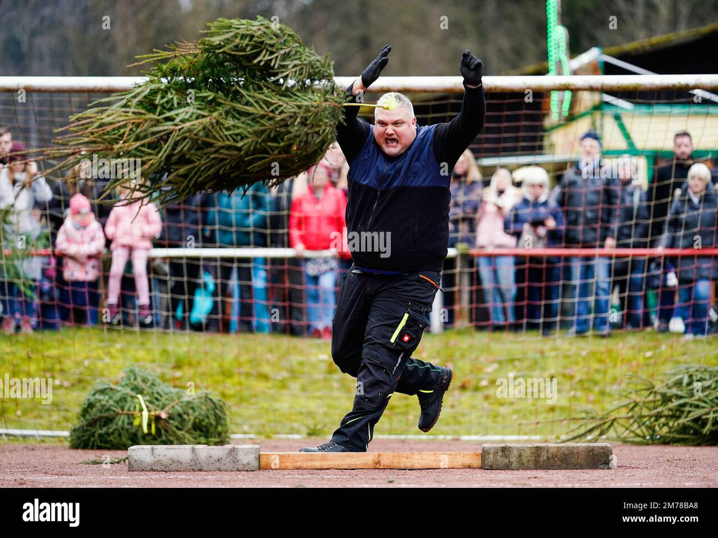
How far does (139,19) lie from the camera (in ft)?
75.3

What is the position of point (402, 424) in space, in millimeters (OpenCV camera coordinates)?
(416, 1495, 9523)

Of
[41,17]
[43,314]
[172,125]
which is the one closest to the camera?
[172,125]

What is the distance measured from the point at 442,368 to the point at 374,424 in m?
0.84

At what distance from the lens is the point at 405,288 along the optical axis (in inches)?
238

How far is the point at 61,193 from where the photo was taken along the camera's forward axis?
10168 mm

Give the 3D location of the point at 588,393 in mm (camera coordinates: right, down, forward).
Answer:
(2220, 1203, 9606)

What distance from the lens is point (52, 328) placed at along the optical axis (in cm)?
1076

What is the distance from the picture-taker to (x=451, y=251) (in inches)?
401

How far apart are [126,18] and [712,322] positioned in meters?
16.2

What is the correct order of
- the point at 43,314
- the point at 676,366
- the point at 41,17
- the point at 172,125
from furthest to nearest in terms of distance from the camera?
the point at 41,17
the point at 43,314
the point at 676,366
the point at 172,125

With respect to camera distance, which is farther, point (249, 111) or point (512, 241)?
point (512, 241)

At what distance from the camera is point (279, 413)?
31.7 feet

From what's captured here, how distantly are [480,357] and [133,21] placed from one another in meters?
15.4

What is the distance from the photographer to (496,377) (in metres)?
10.2

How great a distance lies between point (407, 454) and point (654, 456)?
2.14m

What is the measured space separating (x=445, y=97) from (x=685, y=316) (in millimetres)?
4138

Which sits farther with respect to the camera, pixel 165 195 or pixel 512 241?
pixel 512 241

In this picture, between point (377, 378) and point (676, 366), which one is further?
point (676, 366)

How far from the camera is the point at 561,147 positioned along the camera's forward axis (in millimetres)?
13652

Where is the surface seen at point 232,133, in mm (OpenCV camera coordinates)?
(-707, -759, 5536)

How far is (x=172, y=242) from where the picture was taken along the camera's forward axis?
11.5m

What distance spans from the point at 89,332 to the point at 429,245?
568cm
